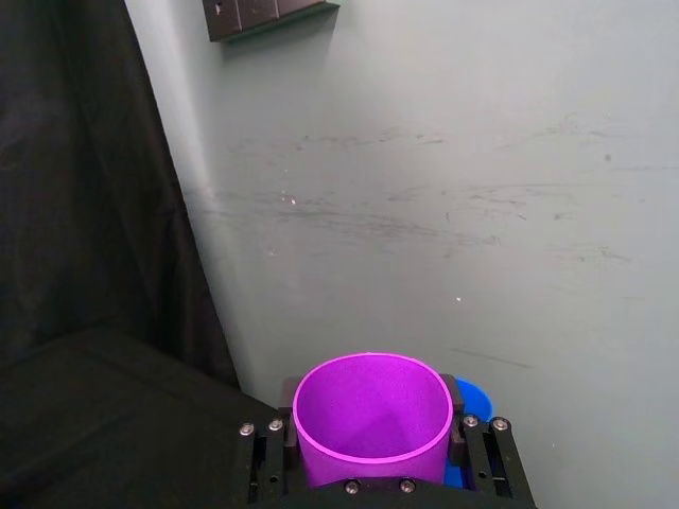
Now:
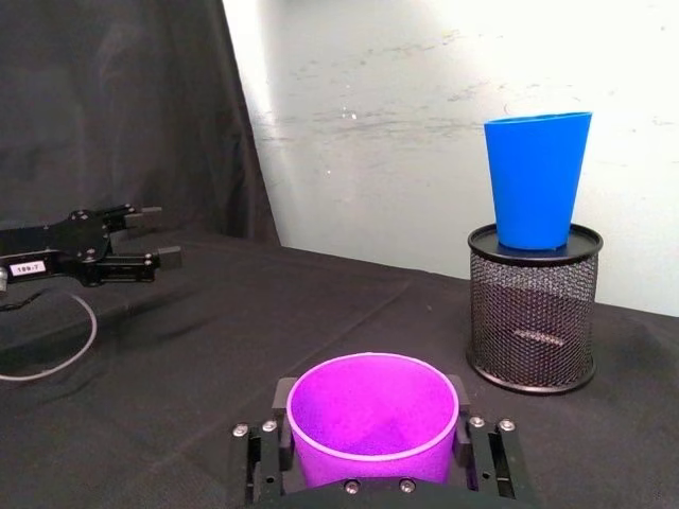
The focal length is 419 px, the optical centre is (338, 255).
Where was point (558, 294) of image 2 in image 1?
out of view
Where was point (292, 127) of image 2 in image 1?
[232, 203]
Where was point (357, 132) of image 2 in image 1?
[297, 218]
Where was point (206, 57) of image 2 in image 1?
[130, 136]
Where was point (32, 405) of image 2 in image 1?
out of view
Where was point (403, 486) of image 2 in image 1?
on the gripper
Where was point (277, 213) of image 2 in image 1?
[221, 287]
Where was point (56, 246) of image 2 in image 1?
out of view
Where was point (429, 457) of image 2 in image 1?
on the gripper
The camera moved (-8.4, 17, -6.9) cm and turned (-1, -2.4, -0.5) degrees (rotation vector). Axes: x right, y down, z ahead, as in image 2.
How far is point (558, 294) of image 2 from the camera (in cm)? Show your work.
Same point in image 1: out of view, so can't triangulate
Estimated depth ≈ 25.4 cm
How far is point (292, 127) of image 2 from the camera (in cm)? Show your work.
Same point in image 1: (232, 203)
Lens distortion: small
Without the rotation = (232, 203) rotated by (1, 2.4, 0.5) degrees = (251, 195)
Shift in y = 195 - 127 = 68 px
Pixels from centre = 195 - 255 = -60 px
Depth = (focal length × move down - pixels from centre × move ahead) / shift = (419 × 17 - (-60) × (-6.9)) / 68 = (7123 - 414) / 68 = 6709 / 68 = 98.7 cm
